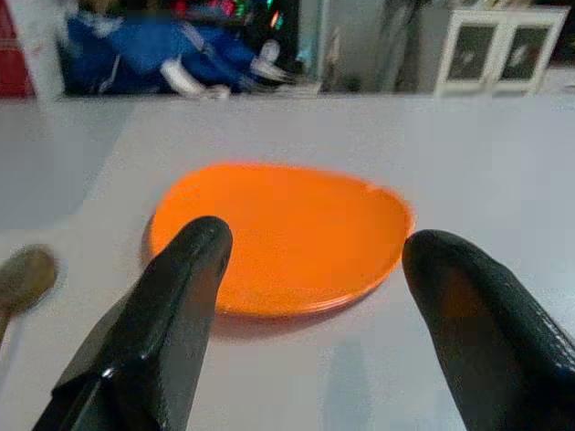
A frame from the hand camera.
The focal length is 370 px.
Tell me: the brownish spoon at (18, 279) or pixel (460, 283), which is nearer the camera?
Closer: pixel (460, 283)
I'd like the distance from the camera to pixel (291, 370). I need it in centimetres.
Pixel (291, 370) sits about 19.5 cm away.
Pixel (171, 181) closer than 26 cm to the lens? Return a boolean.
false
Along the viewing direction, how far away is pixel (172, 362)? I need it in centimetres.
I'd estimate 6.4 cm.
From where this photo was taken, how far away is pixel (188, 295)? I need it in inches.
It's roughly 2.8 in from the lens.
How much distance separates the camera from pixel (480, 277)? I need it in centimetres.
Somewhere near 7.3 cm.
